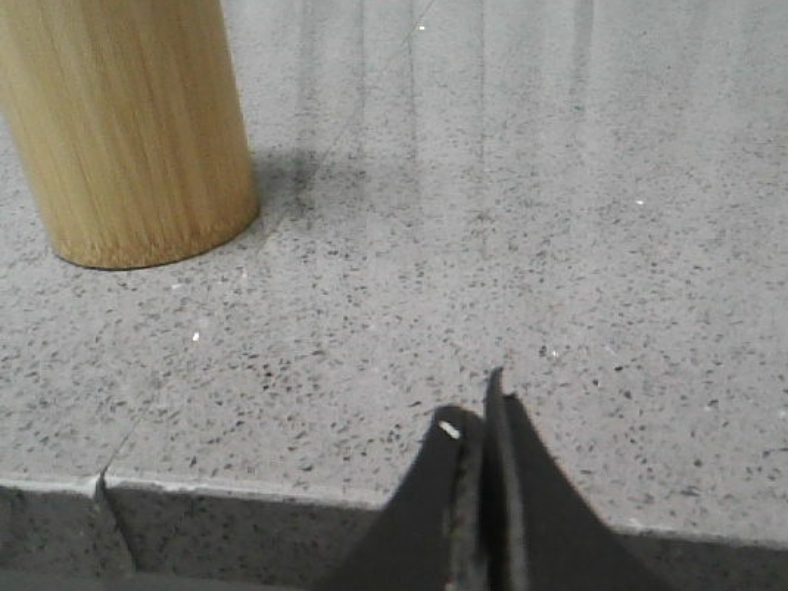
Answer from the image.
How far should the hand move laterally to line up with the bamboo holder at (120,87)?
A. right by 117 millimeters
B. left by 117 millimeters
B. left by 117 millimeters
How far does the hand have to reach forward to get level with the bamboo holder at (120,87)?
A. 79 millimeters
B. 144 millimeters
B. 144 millimeters
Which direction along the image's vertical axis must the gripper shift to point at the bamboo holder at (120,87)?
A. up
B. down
A. up
